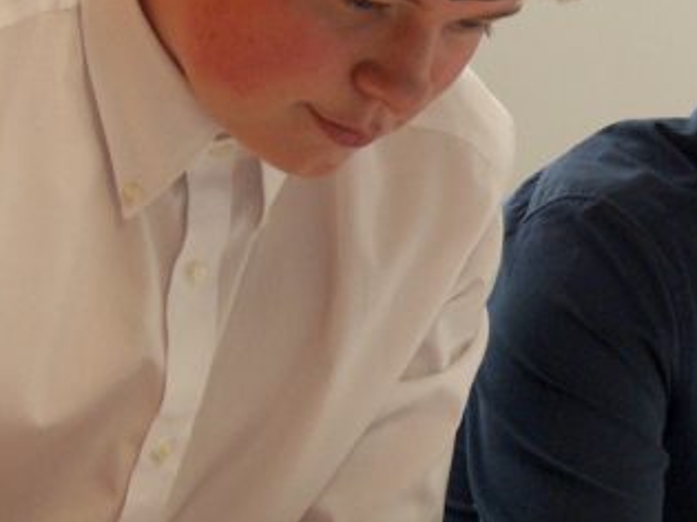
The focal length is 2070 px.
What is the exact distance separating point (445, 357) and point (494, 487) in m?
0.15

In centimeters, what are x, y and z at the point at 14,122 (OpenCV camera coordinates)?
(-19, -8, 120)

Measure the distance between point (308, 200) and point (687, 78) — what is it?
150 centimetres

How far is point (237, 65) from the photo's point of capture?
116 cm

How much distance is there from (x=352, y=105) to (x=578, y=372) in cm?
42

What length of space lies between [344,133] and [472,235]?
0.80 ft

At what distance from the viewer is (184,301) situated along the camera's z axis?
125 cm

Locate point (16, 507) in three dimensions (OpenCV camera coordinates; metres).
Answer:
(-0.20, 0.15, 1.27)

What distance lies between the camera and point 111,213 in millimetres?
1223

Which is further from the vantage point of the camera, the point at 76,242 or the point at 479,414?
the point at 479,414

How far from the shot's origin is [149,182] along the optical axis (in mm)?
1217

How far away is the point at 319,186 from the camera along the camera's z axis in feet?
4.41

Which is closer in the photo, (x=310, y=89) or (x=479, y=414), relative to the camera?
(x=310, y=89)

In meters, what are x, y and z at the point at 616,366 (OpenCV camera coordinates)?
(0.20, 0.08, 1.50)

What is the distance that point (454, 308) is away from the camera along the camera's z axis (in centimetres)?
140

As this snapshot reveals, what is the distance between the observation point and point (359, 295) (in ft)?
4.35

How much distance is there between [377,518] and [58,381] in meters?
0.24

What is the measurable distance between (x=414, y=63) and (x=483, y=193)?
0.28 meters

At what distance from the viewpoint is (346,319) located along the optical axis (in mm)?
1322

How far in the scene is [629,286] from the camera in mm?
1540
